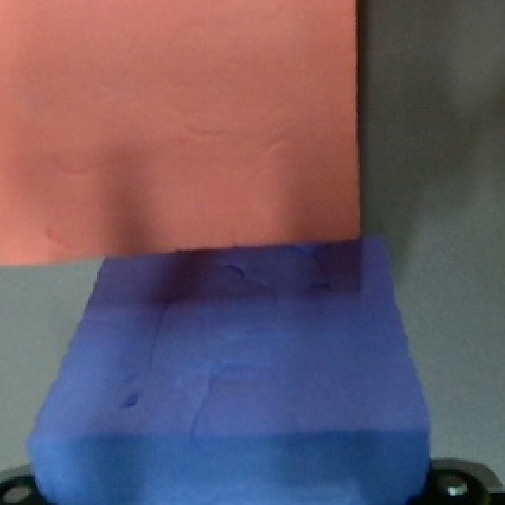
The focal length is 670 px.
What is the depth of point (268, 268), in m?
0.133
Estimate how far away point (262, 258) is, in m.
0.137
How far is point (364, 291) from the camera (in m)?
0.127
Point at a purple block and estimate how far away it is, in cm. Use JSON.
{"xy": [236, 407], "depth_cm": 10.2}
